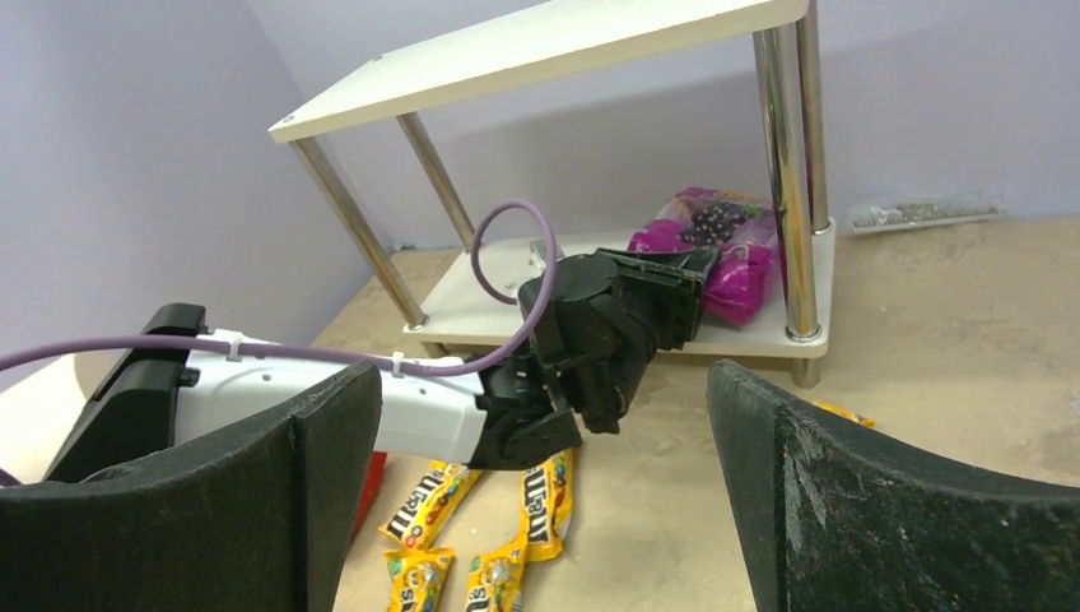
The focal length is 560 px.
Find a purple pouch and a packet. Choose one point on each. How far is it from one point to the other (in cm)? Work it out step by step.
Purple pouch: at (725, 219), depth: about 55.3 cm
Packet: at (414, 525), depth: about 53.1 cm
Difference across the image: about 42.7 cm
Depth difference = 55.3 - 53.1 = 2.2 cm
Total distance = sqrt(difference across the image^2 + depth difference^2) = sqrt(42.7^2 + 2.2^2) = 42.8 cm
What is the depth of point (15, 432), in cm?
48.1
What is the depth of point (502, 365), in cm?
40.4
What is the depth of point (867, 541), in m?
0.075
